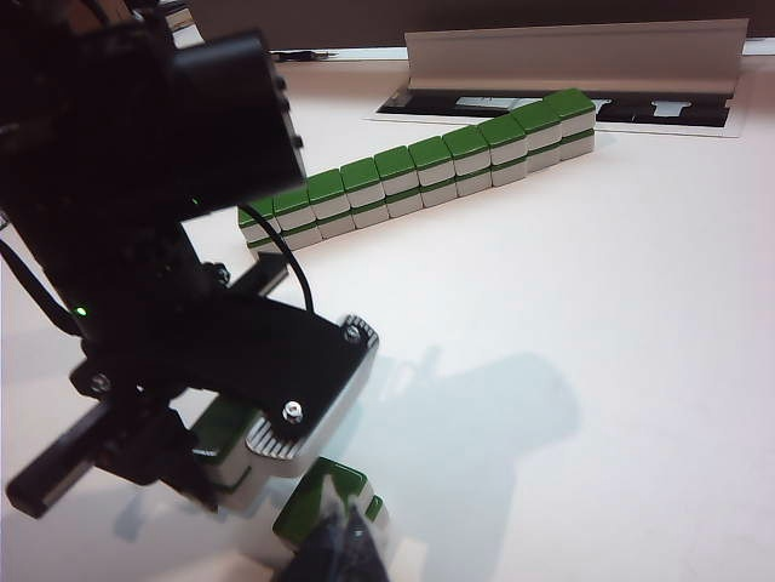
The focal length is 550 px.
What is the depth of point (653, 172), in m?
0.464
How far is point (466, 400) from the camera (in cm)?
34.9
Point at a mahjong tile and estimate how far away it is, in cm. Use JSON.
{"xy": [223, 441], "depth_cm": 26.5}
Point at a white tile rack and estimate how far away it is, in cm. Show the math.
Location: (568, 55)
Opposite edges: (408, 55), (739, 55)
Apparent span = 739 - 408 = 331 px
Physical span ~ 35.8 cm
Depth = focal length * physical span / apparent span = 550 * 35.8 / 331 = 59.5 cm
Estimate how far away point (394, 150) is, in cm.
50.3
